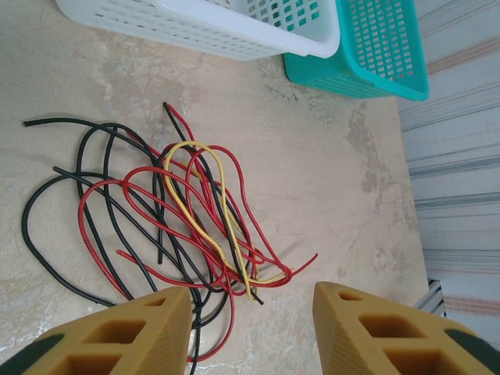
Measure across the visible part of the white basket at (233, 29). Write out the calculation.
Physical span: about 21.0 cm
Edge pixels: (110, 30), (338, 30)
Span in the image = 338 - 110 = 228 px
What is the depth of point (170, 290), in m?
0.09
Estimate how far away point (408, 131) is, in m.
0.71
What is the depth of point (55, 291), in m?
0.20
